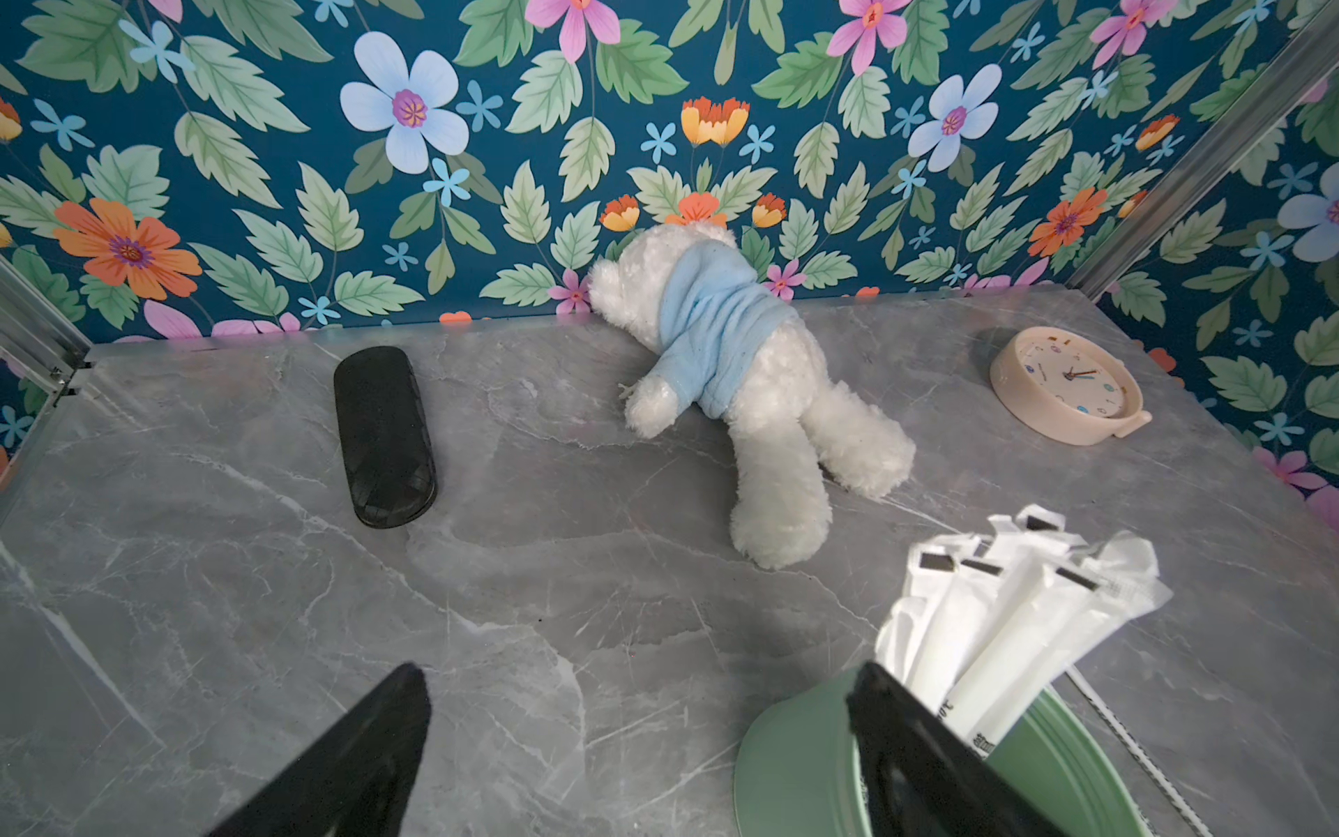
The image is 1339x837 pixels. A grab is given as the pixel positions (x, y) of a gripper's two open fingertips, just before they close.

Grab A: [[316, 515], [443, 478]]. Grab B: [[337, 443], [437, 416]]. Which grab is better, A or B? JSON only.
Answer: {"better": "B", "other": "off_balance"}

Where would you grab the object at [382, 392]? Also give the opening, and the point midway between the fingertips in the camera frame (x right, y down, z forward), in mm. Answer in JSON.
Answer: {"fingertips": [[335, 454], [442, 423]], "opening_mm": 82, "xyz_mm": [-213, 14, 390]}

